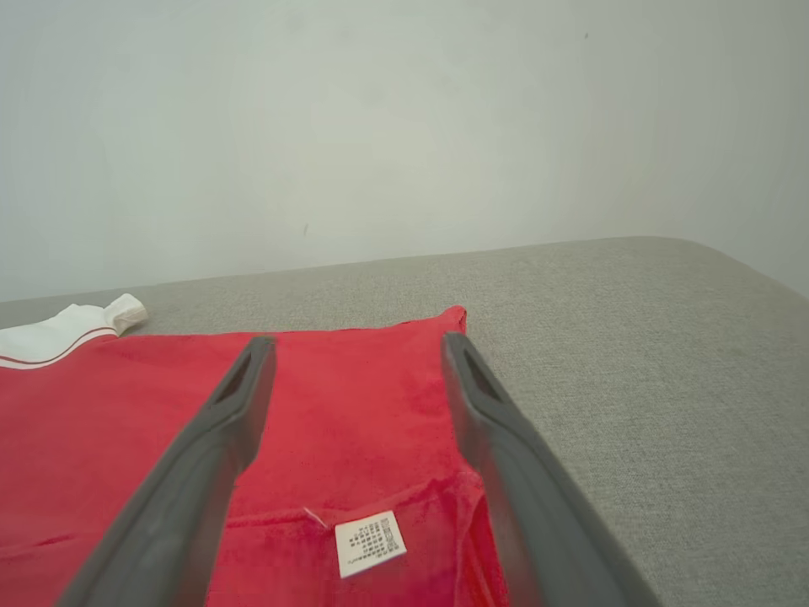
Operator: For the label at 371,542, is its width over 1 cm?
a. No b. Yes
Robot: b.
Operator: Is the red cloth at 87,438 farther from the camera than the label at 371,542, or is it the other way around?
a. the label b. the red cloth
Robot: b.
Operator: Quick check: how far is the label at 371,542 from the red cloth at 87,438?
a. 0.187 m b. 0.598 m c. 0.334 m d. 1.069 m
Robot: a.
